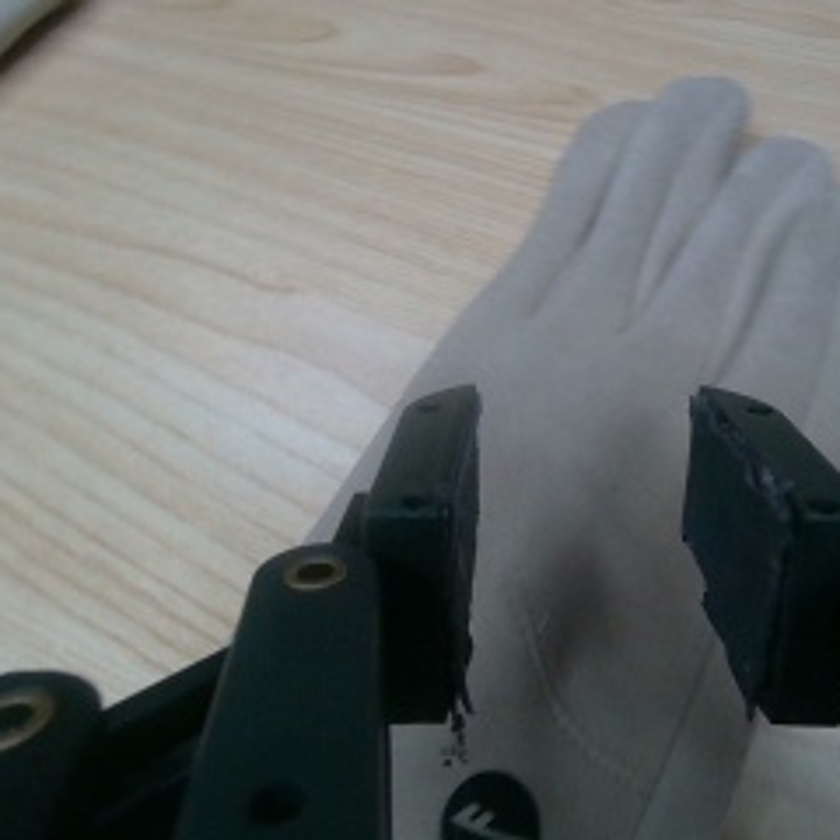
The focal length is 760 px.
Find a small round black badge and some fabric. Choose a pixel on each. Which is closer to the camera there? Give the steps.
Small round black badge: pixel (491, 806), depth ≈ 9.7 cm
Fabric: pixel (694, 271), depth ≈ 16.3 cm
Comparison: 9.7 < 16.3
Closer: small round black badge
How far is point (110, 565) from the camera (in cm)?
14.8
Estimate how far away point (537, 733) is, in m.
0.102
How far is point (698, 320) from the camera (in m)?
0.156
